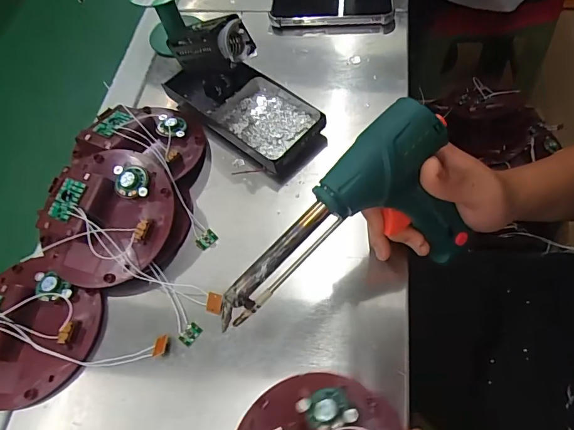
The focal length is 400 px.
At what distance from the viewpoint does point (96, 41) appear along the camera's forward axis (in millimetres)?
684

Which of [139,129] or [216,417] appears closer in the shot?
[216,417]

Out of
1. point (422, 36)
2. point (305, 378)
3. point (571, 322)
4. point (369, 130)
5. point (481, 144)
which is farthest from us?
point (422, 36)

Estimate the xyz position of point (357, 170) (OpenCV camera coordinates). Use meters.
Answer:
(0.043, -0.026, 0.234)

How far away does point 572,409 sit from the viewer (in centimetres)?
27.2

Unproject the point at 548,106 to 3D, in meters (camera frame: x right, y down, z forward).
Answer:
(1.236, -0.512, 1.767)

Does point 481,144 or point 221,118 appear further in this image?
point 481,144

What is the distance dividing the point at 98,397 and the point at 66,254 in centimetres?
12.3

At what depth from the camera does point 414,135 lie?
0.231 m

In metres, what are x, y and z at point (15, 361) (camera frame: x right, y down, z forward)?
(-0.213, 0.116, 0.333)

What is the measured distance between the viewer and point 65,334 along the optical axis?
1.074ft

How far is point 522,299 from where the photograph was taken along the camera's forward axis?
1.280 ft

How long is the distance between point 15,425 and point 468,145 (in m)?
0.761

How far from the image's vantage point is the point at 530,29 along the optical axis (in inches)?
35.46

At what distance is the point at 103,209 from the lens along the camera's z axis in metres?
0.346

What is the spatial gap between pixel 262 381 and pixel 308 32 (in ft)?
1.298

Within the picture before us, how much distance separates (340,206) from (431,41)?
0.854m

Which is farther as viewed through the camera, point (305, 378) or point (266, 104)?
point (266, 104)

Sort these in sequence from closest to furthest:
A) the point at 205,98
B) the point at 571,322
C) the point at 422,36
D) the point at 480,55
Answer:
1. the point at 571,322
2. the point at 205,98
3. the point at 422,36
4. the point at 480,55

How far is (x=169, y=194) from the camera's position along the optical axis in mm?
359

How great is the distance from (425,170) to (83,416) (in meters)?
0.307

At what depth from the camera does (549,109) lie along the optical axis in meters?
1.743

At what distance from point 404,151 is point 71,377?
0.998 feet
